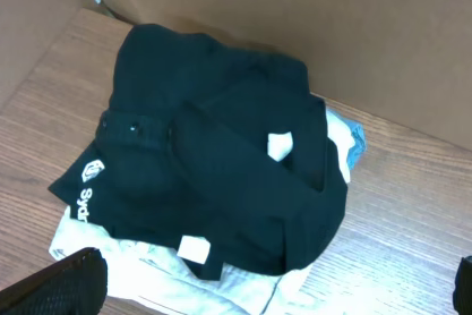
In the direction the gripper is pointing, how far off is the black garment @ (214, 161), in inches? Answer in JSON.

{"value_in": 8.3}

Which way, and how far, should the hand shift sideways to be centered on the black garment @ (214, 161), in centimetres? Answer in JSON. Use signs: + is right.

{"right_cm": -5.9}

